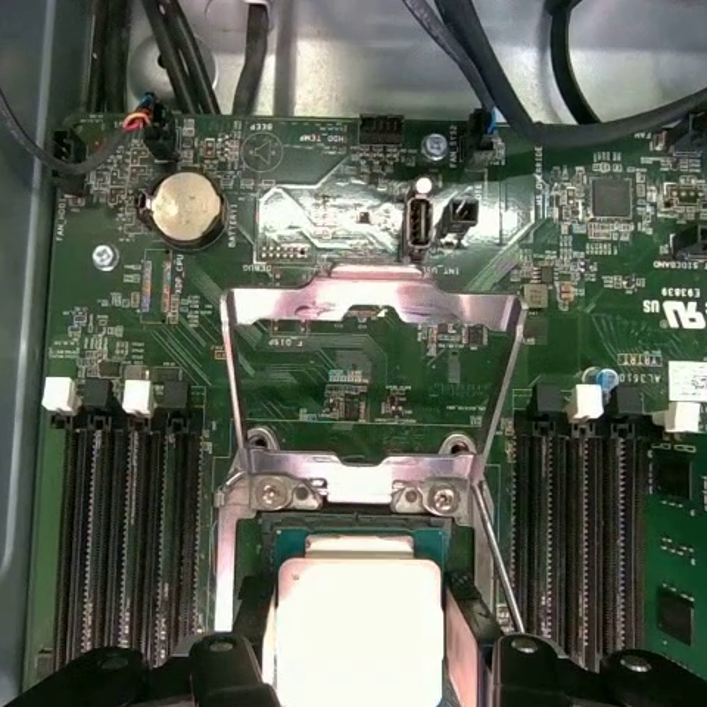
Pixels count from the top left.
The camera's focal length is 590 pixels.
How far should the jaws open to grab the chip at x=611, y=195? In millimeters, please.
~12 millimeters
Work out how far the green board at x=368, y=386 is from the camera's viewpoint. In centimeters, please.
~16.5 centimeters
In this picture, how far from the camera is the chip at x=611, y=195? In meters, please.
~0.169 meters
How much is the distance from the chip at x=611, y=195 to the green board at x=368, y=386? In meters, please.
~0.090 meters
